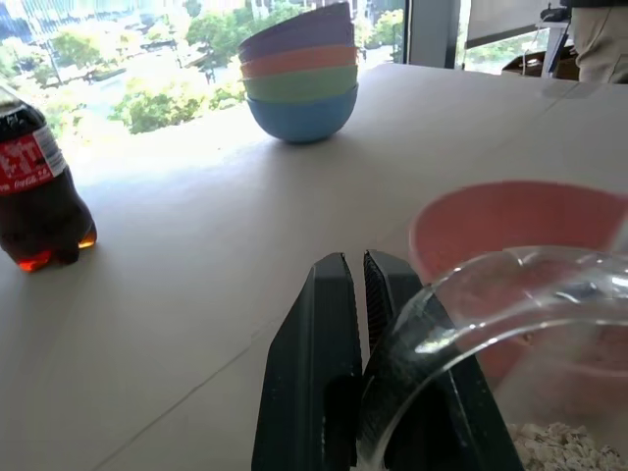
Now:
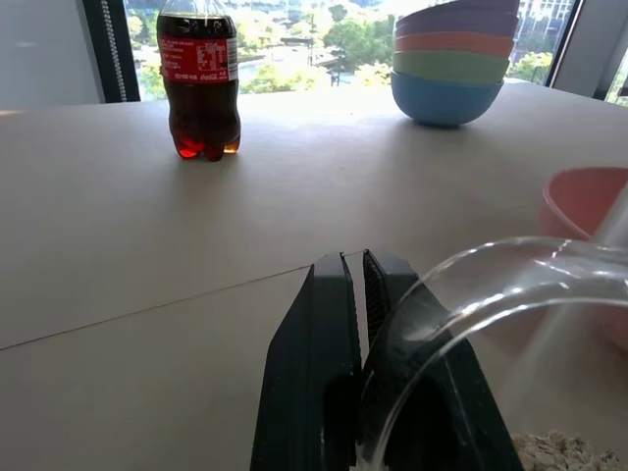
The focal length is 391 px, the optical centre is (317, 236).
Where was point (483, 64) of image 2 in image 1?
[334, 77]
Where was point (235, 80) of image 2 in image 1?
[63, 172]
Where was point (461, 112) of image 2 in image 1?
[328, 125]
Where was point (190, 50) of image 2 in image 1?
out of view
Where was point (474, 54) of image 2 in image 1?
[323, 70]
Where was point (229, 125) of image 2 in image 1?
[71, 221]
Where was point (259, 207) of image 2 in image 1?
[125, 321]
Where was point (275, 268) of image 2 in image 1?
[146, 415]
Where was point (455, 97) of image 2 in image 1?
[318, 113]
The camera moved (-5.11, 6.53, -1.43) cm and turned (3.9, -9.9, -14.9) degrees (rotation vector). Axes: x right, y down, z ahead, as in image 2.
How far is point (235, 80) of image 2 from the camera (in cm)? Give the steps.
In image 1: (63, 172)
Lens distortion: small
Corrected for the turn = (63, 172) rotated by (-3.9, 9.9, 14.9) degrees = (171, 154)
Shift in y = 154 - 80 = 74 px
Pixels from centre = 154 - 236 = -82 px
Depth = (focal length * move down - pixels from centre * move ahead) / shift = (391 * 6.53 - (-82) * (-1.43)) / 74 = (2553.23 - 117.26) / 74 = 2435.97 / 74 = 32.9 cm
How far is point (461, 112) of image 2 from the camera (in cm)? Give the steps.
In image 1: (328, 125)
Lens distortion: small
Corrected for the turn = (328, 125) rotated by (-3.9, 9.9, 14.9) degrees = (420, 166)
Shift in y = 166 - 112 = 54 px
Pixels from centre = 166 - 236 = -70 px
Depth = (focal length * move down - pixels from centre * move ahead) / shift = (391 * 6.53 - (-70) * (-1.43)) / 54 = (2553.23 - 100.1) / 54 = 2453.13 / 54 = 45.4 cm
